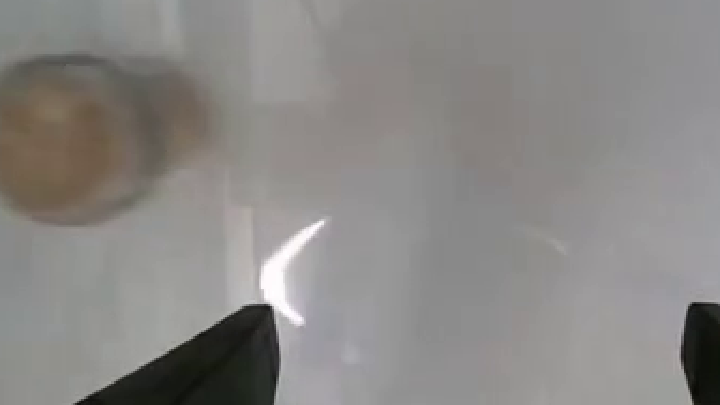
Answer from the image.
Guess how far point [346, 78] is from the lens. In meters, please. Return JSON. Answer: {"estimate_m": 0.211}
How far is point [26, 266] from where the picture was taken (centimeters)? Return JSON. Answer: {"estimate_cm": 22.3}
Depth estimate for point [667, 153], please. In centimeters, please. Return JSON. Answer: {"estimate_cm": 21.4}
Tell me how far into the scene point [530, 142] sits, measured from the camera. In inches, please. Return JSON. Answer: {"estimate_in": 8.4}
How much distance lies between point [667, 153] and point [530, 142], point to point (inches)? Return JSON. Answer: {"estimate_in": 1.7}
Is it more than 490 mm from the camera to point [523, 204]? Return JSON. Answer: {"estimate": false}
